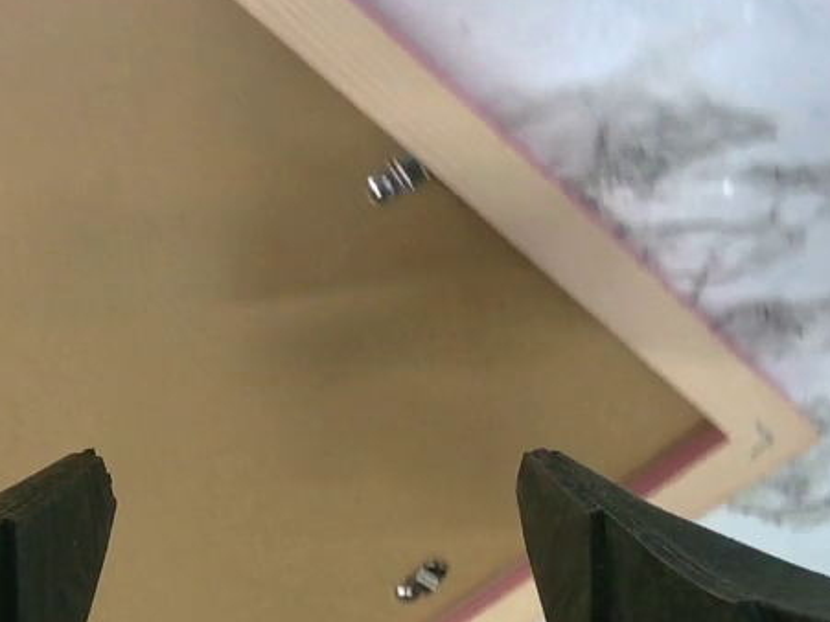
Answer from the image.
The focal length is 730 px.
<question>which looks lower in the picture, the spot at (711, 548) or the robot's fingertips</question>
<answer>the spot at (711, 548)</answer>
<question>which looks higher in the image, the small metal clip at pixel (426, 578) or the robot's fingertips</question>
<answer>the robot's fingertips</answer>
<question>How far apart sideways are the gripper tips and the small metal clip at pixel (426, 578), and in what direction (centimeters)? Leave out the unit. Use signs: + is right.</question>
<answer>3.3</answer>
